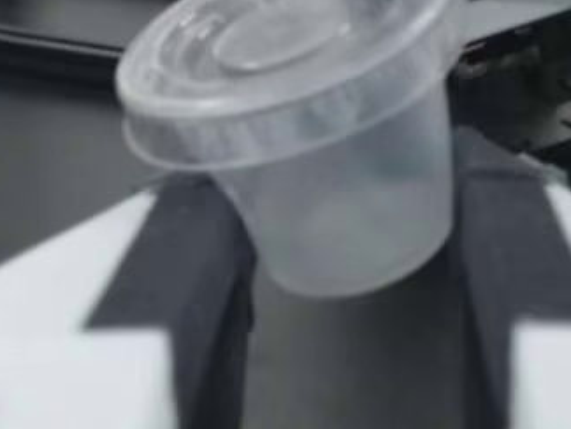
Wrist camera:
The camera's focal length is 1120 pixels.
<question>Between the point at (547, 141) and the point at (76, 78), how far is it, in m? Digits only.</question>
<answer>0.265</answer>
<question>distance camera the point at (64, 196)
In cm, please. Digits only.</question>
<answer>52.8</answer>
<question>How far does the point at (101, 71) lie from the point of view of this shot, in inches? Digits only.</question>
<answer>24.9</answer>
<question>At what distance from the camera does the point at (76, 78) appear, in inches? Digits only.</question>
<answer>25.0</answer>
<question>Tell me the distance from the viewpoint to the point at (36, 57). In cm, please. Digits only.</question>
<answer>63.6</answer>
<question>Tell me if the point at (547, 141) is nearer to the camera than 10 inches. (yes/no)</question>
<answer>No.</answer>
